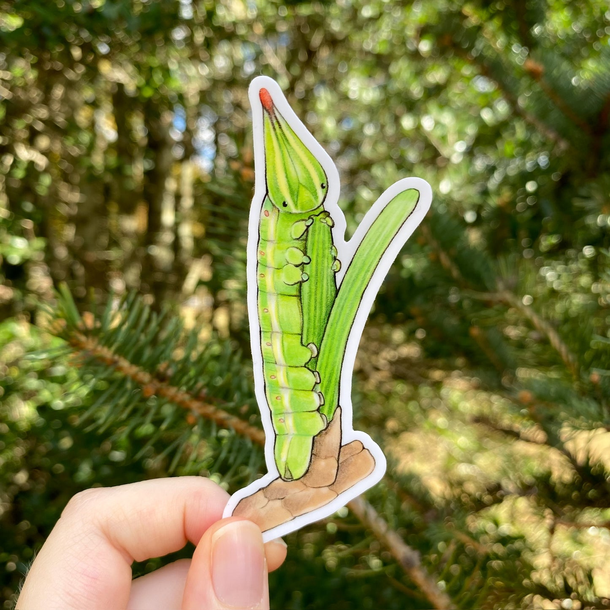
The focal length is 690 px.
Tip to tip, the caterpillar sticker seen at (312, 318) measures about ten centimetres.
